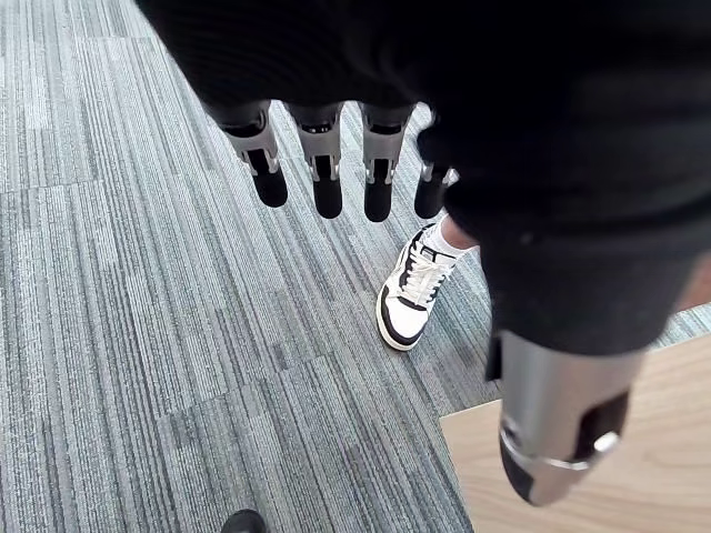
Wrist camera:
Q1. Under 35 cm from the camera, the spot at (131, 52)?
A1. no

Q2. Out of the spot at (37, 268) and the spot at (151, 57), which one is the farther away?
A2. the spot at (151, 57)

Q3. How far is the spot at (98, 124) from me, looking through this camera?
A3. 69.0 cm

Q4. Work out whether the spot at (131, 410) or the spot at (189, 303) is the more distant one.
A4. the spot at (189, 303)

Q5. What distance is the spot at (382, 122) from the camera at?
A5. 10.6 cm

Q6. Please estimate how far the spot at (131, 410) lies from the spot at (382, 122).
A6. 55.2 cm

